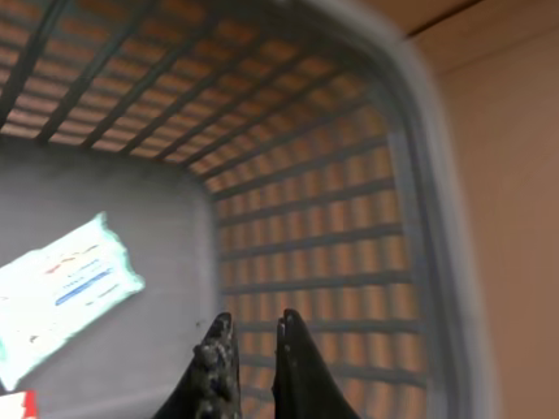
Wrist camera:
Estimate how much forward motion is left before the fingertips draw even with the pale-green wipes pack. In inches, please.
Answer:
about 7.5 inches
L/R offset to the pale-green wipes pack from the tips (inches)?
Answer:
left 6.8 inches
